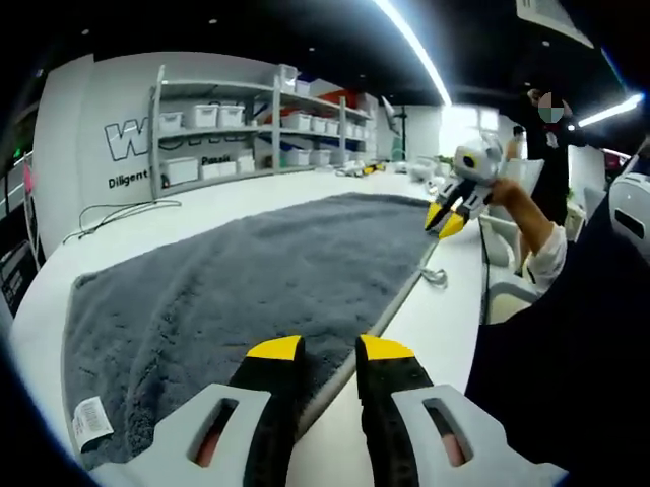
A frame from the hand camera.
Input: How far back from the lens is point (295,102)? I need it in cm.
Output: 285 cm
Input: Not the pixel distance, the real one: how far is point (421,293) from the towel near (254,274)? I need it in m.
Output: 0.17 m
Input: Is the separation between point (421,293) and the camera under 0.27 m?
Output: Yes
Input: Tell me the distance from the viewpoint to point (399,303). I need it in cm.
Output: 17 cm
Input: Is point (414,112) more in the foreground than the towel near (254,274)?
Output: No
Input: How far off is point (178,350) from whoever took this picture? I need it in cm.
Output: 11 cm
